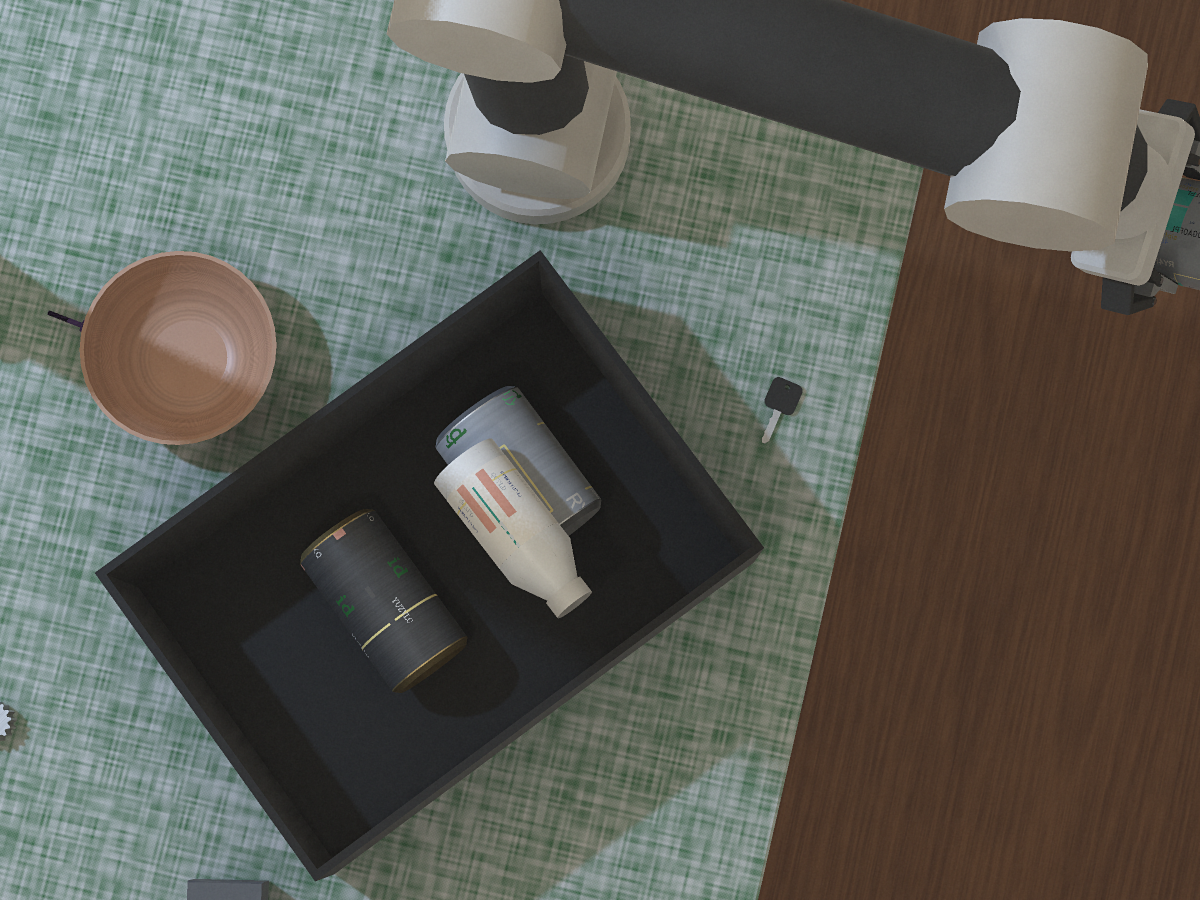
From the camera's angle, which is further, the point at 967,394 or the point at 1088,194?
the point at 967,394

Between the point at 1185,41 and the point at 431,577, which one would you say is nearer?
the point at 431,577

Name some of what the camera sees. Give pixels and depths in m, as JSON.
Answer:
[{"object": "bottle", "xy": [513, 526], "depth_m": 1.680}, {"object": "bowl", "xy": [178, 347], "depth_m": 1.820}]

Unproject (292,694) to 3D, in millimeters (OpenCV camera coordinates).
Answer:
(-224, 178, 1788)

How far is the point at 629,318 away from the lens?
182.7 centimetres

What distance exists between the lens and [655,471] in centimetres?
180.9

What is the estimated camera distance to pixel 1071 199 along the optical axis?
1.453 meters

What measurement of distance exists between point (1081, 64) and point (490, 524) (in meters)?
0.510

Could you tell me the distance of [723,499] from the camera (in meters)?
1.689

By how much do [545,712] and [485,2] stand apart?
0.532 metres

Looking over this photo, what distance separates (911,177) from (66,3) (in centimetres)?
65.3

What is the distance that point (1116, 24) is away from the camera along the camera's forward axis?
9.272 ft

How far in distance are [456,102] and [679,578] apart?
38.8 centimetres

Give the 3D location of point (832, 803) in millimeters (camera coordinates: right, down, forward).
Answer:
(257, 391, 2710)

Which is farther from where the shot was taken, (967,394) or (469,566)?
(967,394)

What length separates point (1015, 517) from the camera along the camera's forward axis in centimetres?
275.1

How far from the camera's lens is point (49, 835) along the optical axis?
1.777 metres

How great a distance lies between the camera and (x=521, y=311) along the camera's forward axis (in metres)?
1.825
